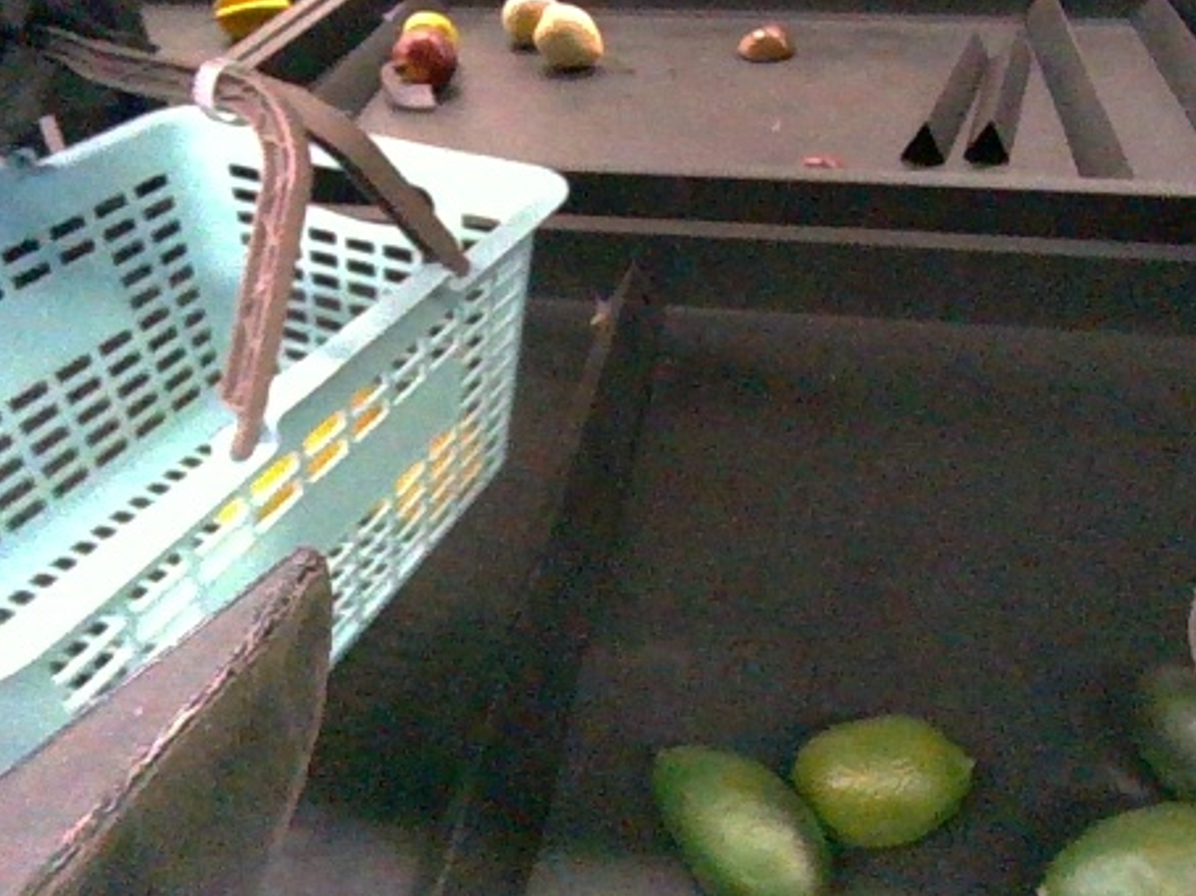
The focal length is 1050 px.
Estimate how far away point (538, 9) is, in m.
1.279
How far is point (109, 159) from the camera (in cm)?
57.5
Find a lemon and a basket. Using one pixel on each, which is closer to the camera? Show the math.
Lemon: pixel (881, 778), depth ≈ 47.7 cm
Basket: pixel (46, 509), depth ≈ 57.3 cm
Comparison: 47.7 < 57.3
Answer: lemon
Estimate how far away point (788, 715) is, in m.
0.557
